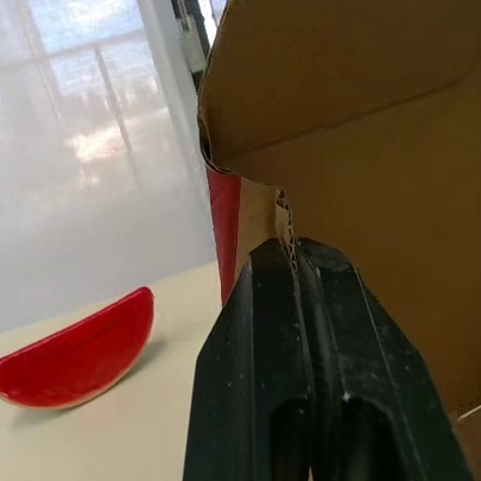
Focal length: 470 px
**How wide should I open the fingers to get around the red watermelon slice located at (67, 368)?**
Close to 6.2 cm.

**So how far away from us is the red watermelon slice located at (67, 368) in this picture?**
Maybe 38.7 cm.

